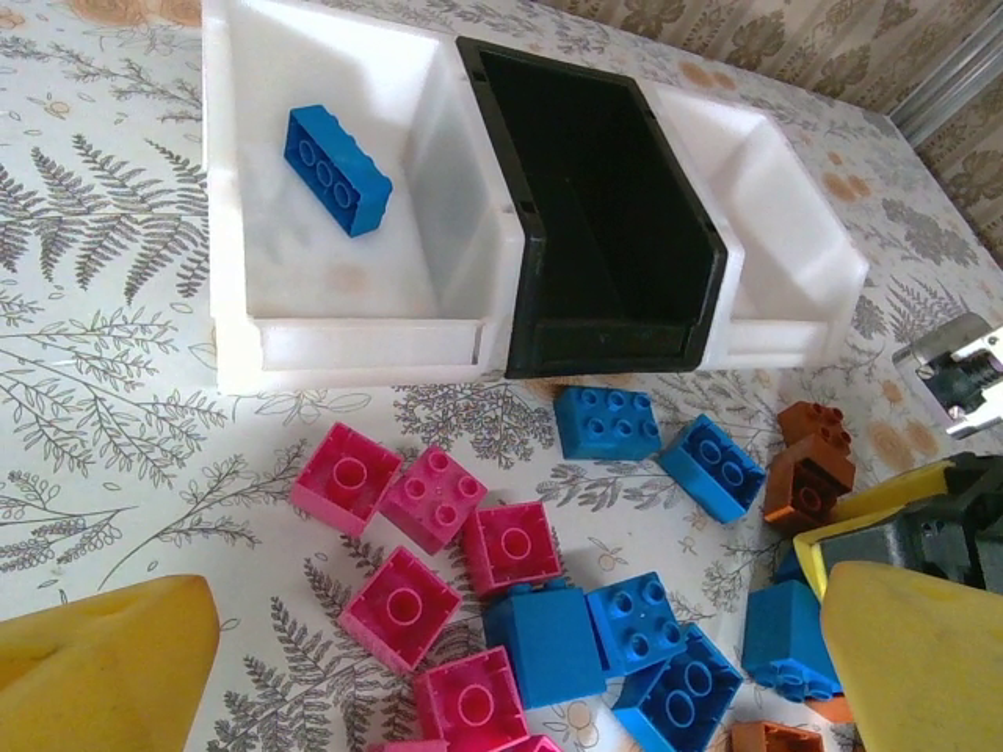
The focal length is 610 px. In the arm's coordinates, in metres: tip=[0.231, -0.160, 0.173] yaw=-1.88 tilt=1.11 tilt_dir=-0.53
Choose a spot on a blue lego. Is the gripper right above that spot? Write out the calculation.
Blue lego: at (337, 166)
Spot straight below the gripper: (336, 715)
Error right in the picture: about -0.042 m
Error up in the picture: about 0.234 m
Picture right, in the arm's axes = (cos(yaw), sin(yaw)) = (cos(-1.88), sin(-1.88)) = (-0.304, -0.953)
Picture up, in the arm's axes = (-sin(yaw), cos(yaw)) = (0.953, -0.304)
Move = error right * picture right + error up * picture up = -0.042 * (-0.304, -0.953) + 0.234 * (0.953, -0.304) = (0.236, -0.031) m
Target = tip + move = (0.231, -0.160) + (0.236, -0.031) = (0.467, -0.191) m
Length of the move = sqrt(0.236^2 + (-0.031)^2) = 0.238 m
Lined up (within 0.02 m)? 0.238 >= 0.02, so no
